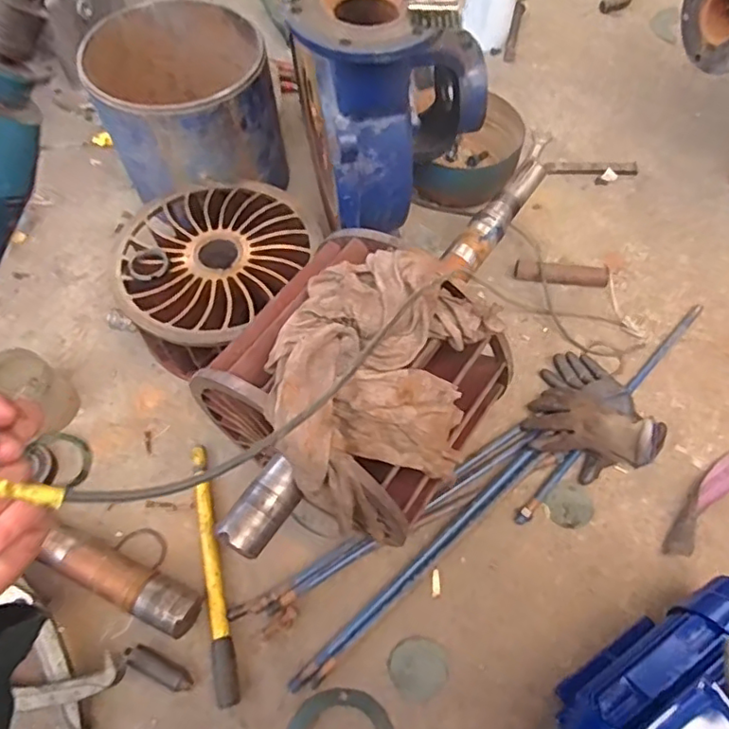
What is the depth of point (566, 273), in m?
1.120
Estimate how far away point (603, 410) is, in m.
0.943
